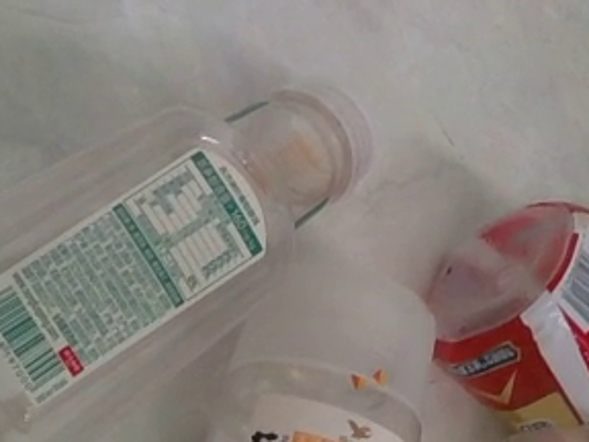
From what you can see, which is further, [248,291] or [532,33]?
[532,33]

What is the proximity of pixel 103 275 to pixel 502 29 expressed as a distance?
313 millimetres

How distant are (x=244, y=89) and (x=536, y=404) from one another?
0.153 meters

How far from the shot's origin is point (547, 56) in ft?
1.449

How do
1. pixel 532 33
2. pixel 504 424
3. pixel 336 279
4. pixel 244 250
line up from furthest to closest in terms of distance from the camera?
1. pixel 532 33
2. pixel 504 424
3. pixel 336 279
4. pixel 244 250

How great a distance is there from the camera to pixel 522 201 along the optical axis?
382mm

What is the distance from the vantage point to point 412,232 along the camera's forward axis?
325 millimetres

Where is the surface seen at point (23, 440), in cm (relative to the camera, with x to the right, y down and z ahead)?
(-5.1, 4.1, 14.9)

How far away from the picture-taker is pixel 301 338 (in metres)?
0.213

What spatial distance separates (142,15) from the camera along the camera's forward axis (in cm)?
27.5

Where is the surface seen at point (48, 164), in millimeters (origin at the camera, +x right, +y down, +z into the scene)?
(-73, -17, 235)

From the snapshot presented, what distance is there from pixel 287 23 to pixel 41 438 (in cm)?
21.2

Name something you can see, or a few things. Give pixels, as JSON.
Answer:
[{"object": "clear bottle", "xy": [101, 293]}]

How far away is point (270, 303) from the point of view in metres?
0.226

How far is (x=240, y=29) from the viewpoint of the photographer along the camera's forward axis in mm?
302

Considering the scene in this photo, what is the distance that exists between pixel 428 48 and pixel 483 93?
0.038 meters

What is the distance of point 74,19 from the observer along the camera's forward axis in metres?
0.257

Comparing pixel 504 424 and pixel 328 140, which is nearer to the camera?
pixel 328 140
